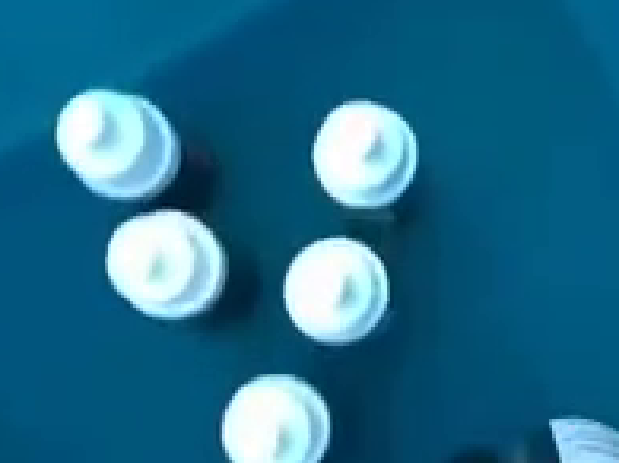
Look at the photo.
1. Is the surface at x=372, y=455 more than 30 centimetres from where the picture was taken?
no
2. camera to the surface at x=20, y=99 distance pls
That's 22.2 centimetres.
3. Determine whether the surface at x=249, y=87 is located at a distance greater than 34 centimetres from the camera.
no
4. Compute the depth of the surface at x=131, y=236 in camera coordinates.
17.4 centimetres or so.
5. Camera-to-surface at x=182, y=375 range?
It's about 21.4 centimetres away.
6. Could you estimate how far the surface at x=246, y=220 is from the camera?
Approximately 21.5 centimetres.
7. depth of the surface at x=198, y=128
Roughly 21.8 centimetres from the viewpoint.
8. Judging from the image, how far is the surface at x=249, y=87 from the surface at x=182, y=375?
roughly 6.0 centimetres
